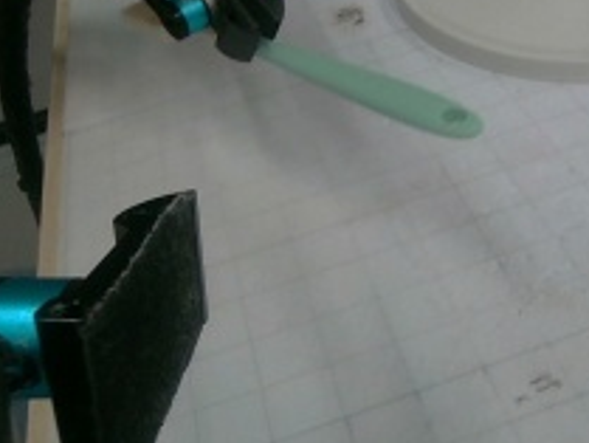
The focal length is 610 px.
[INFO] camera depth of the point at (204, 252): 258 mm
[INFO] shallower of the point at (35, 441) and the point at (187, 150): The point at (35, 441)
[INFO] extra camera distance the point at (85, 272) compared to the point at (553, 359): 77 mm
